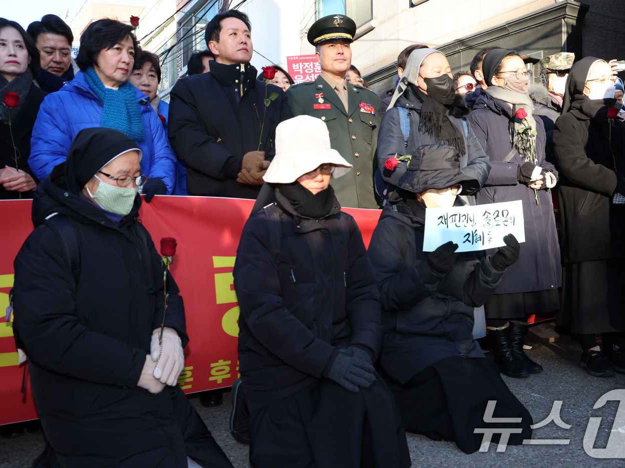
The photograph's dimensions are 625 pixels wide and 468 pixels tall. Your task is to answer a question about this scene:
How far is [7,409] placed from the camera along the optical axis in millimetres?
3165

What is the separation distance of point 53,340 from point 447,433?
2.11 meters

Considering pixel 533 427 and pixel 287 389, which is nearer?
pixel 287 389

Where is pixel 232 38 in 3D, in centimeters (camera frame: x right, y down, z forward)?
(-59, -144, 416)

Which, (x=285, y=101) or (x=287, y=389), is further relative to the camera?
(x=285, y=101)

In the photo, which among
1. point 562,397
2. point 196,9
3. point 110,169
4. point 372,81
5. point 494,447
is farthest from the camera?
point 196,9

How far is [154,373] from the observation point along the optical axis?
2442mm

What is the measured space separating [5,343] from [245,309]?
1476 millimetres

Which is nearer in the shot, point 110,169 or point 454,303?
point 110,169

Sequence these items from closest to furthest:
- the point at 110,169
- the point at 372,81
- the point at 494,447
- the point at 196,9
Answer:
1. the point at 110,169
2. the point at 494,447
3. the point at 372,81
4. the point at 196,9

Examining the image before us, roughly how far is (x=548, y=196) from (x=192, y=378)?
9.86 feet

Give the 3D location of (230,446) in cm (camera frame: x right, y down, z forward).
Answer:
(-47, 123, 327)

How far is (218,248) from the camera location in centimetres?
373

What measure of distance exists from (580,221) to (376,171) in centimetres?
162

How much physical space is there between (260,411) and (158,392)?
0.56m

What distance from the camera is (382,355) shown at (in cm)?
349

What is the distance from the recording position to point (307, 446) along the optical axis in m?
2.69

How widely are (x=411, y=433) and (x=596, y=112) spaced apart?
2800 mm

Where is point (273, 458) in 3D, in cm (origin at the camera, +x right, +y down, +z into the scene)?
(-18, 106, 267)

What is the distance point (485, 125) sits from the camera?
4.52 m

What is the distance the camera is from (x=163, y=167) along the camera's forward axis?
3.88 meters

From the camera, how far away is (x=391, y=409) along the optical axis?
2703 millimetres

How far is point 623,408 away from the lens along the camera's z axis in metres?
3.56
